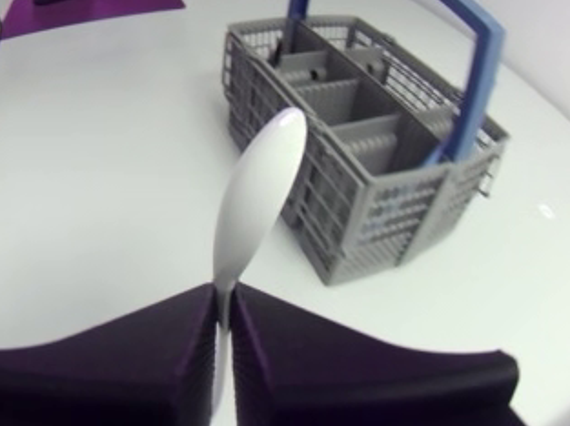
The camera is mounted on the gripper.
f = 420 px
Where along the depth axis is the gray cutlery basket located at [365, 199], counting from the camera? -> 22.7 cm
